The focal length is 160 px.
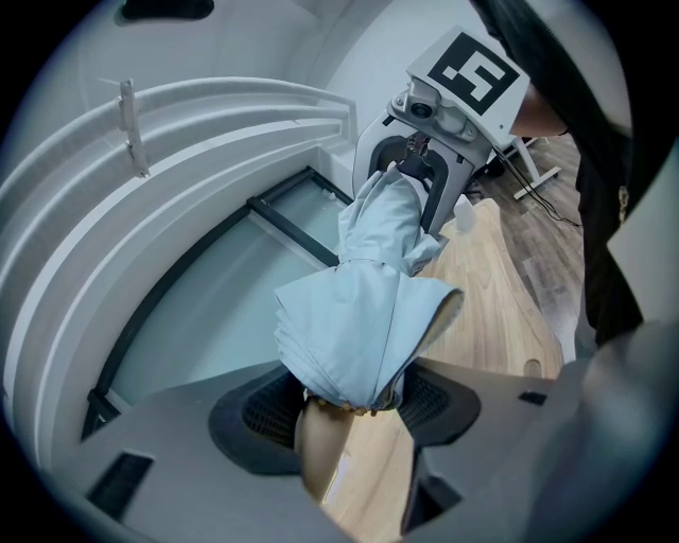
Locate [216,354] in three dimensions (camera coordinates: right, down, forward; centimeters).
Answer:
(-71.7, 46.3, 72.7)

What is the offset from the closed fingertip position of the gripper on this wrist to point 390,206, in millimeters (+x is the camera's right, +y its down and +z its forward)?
(37, -116, 27)

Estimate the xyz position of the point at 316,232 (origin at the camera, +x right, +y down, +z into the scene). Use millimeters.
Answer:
(-229, -381, 1425)

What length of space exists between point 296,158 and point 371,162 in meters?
1.559

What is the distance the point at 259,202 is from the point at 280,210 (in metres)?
0.218

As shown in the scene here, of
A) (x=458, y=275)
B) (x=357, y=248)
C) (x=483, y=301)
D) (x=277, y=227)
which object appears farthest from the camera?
(x=277, y=227)

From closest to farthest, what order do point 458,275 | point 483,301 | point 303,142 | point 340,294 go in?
point 340,294 < point 483,301 < point 458,275 < point 303,142

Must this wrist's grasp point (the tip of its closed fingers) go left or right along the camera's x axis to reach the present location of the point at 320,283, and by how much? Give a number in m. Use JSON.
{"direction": "left", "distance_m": 0.020}

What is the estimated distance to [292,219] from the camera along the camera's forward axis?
1.345m

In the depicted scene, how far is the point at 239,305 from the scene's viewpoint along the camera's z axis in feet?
2.963

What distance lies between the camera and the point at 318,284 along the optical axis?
88mm

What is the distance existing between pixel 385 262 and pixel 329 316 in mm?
51

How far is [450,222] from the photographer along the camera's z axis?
0.650 metres

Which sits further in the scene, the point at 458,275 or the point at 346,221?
the point at 458,275

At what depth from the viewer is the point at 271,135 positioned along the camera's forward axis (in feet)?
3.261

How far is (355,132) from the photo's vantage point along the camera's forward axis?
1.870m

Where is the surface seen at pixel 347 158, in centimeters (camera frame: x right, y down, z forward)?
(6.7, -136.3, 163.9)

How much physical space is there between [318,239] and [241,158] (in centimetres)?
89.7

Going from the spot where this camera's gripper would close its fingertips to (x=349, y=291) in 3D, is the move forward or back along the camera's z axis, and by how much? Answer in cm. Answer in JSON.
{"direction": "back", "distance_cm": 2.8}

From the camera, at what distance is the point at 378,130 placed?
0.120m

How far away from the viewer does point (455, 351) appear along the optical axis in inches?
12.98

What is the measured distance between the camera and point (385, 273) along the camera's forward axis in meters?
0.093

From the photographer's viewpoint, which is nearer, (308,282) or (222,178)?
(308,282)

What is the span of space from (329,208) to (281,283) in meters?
0.990

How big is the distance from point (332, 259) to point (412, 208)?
119.4cm

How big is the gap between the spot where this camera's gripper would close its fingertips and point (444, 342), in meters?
0.401

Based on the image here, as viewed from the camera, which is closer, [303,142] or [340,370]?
[340,370]
